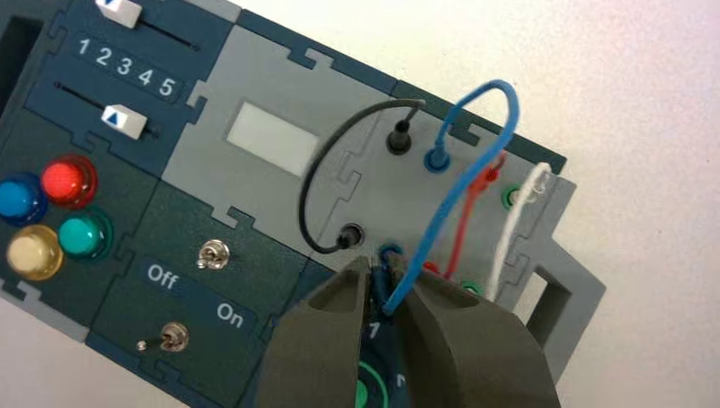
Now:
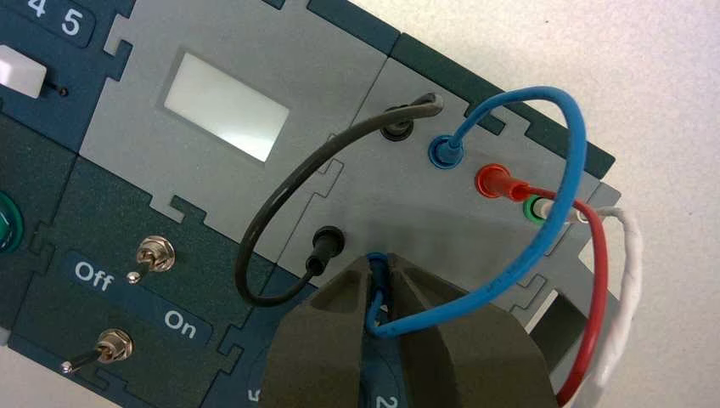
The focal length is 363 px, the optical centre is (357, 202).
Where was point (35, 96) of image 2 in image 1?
[136, 138]
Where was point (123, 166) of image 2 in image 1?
[193, 186]
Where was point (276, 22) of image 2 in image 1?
[309, 78]
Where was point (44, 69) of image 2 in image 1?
[145, 118]
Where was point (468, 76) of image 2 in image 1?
[448, 106]
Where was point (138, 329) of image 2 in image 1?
[195, 322]
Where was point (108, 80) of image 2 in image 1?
[187, 124]
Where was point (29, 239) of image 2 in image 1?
[115, 248]
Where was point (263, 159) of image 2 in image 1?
[299, 174]
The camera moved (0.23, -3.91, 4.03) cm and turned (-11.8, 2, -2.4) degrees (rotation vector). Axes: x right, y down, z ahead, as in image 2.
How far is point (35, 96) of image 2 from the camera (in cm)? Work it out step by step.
In image 1: (136, 138)
Lens distortion: small
Corrected for the turn = (136, 138) rotated by (11.8, -2, 2.4) degrees = (108, 44)
Parallax in x = 108 − 35 = 73 px
Pixels from centre = 108 − 357 = -249 px
Depth = (focal length × move right − pixels from centre × move ahead) ÷ parallax = (363 × 0.23 − (-249) × 4.03) ÷ 73 = (83.49 − (-1003.47)) ÷ 73 = 1086.96 ÷ 73 = 14.9 cm
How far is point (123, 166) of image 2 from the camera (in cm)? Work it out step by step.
In image 1: (193, 186)
Lens distortion: small
Corrected for the turn = (193, 186) rotated by (11.8, -2, 2.4) degrees = (174, 101)
Parallax in y = 101 − 166 = -65 px
Pixels from centre = 101 − 202 = -101 px
Depth = (focal length × move down − pixels from centre × move ahead) ÷ parallax = (363 × (-3.91) − (-101) × 4.03) ÷ (-65) = (-1419.33 − (-407.03)) ÷ (-65) = -1012.3 ÷ (-65) = 15.6 cm
